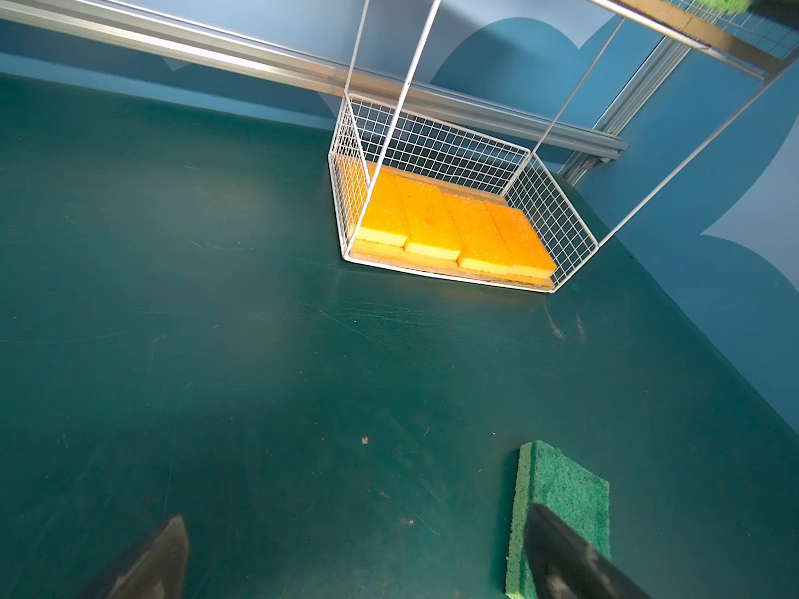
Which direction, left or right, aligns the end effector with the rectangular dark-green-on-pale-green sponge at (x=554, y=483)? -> right
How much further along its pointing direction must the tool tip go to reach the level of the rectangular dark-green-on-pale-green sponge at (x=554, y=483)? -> 12.0cm
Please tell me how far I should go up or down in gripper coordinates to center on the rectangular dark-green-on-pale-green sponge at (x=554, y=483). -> down: 14.6cm
